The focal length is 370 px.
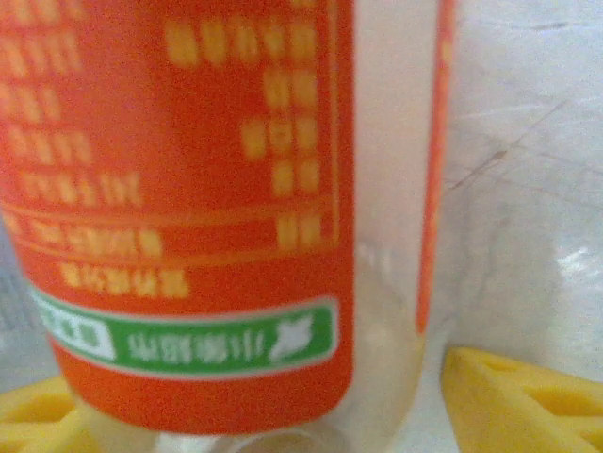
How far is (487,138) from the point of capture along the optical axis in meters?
0.074

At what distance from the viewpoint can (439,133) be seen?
0.250ft

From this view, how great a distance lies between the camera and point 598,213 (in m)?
0.074

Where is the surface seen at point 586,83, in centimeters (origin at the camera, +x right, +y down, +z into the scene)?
(5.3, -2.6, 6.7)

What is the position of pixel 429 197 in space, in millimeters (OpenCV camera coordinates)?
(29, -7, 80)

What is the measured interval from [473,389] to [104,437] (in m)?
0.072

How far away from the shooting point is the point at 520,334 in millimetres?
85

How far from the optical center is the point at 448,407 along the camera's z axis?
0.090 m

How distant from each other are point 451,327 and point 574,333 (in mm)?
26

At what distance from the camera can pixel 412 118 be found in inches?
2.91

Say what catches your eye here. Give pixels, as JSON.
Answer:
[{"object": "orange-labelled bottle", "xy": [189, 189]}]

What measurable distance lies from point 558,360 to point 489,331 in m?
0.016

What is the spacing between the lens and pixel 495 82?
71 mm

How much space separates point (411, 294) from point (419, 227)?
0.052 feet

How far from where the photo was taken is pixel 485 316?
8.6cm
